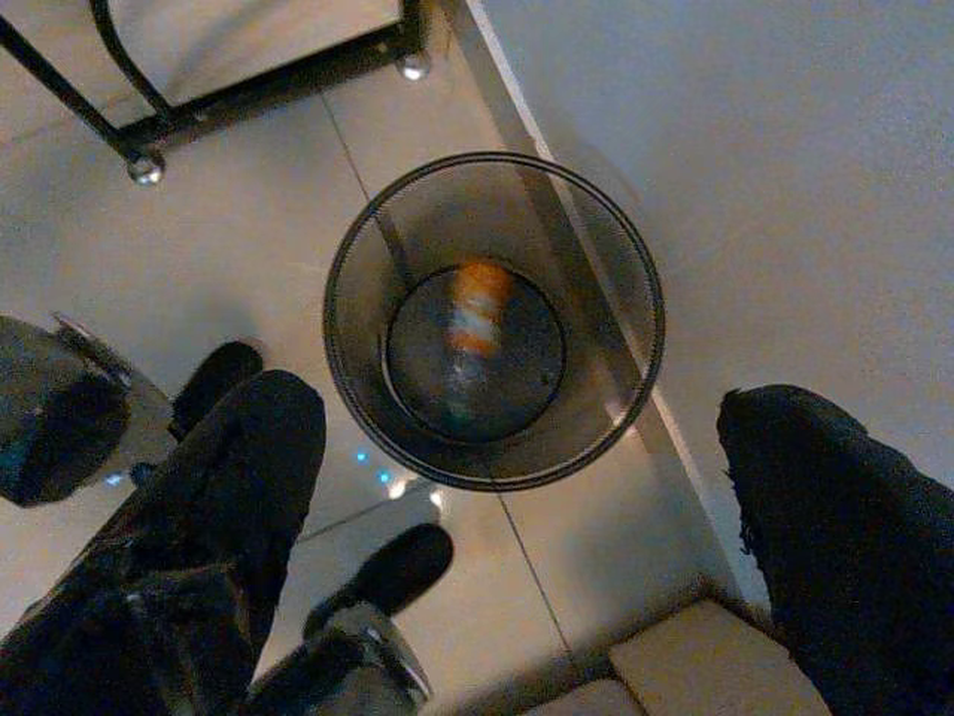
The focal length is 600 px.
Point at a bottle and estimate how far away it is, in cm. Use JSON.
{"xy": [482, 284], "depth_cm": 65.6}
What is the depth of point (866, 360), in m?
0.305
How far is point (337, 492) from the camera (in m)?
0.628
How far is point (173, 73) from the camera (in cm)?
63.1
